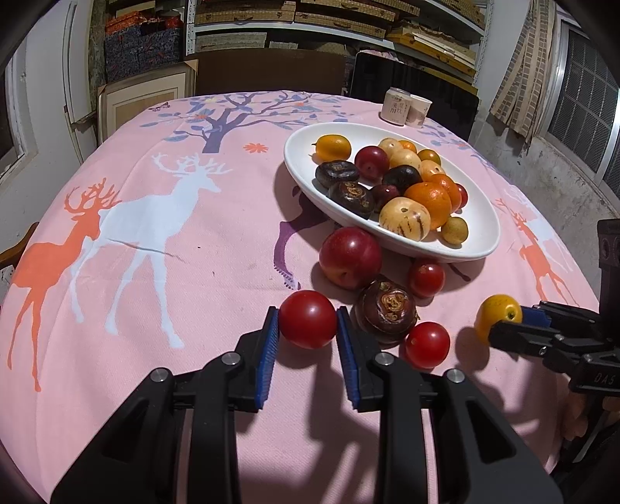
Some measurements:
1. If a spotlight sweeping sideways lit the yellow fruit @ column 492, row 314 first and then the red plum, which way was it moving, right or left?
left
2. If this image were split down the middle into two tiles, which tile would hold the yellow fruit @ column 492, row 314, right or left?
right
